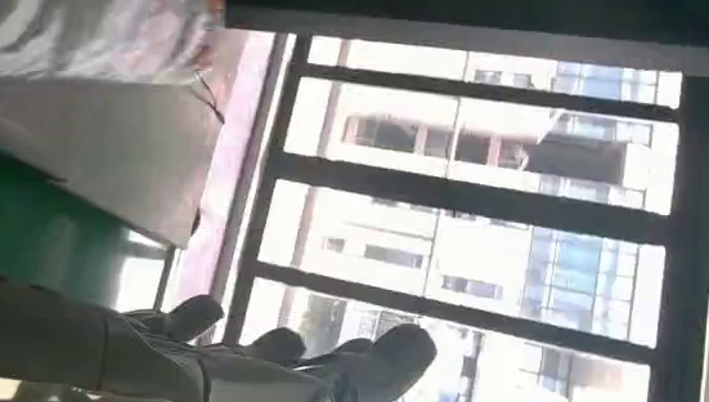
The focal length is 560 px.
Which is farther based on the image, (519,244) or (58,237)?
(519,244)

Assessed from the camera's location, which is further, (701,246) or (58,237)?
(701,246)

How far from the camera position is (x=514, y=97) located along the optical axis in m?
2.10

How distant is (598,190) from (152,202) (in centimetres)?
175.5

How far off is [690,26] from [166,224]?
1.631 feet

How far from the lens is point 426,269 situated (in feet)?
6.63

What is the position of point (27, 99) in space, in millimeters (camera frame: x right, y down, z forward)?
(-219, -68, 348)

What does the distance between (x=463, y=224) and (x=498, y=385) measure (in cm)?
54.7

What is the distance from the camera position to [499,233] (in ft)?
6.58

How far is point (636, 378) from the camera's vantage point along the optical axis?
72.61 inches

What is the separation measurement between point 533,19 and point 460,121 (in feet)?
5.85

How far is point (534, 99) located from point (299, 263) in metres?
1.04

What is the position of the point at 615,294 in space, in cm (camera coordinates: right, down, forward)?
(83.4, 30.2, 191.0)

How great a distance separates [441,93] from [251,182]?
794mm

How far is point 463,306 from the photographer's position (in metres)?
1.98

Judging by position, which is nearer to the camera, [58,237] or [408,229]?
[58,237]

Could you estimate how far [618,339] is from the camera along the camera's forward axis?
188.2cm

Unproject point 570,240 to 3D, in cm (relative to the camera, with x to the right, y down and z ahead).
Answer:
(71.5, 13.2, 196.7)

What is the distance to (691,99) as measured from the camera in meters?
1.98

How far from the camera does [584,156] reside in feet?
6.62

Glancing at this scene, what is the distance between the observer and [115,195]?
49.1 cm
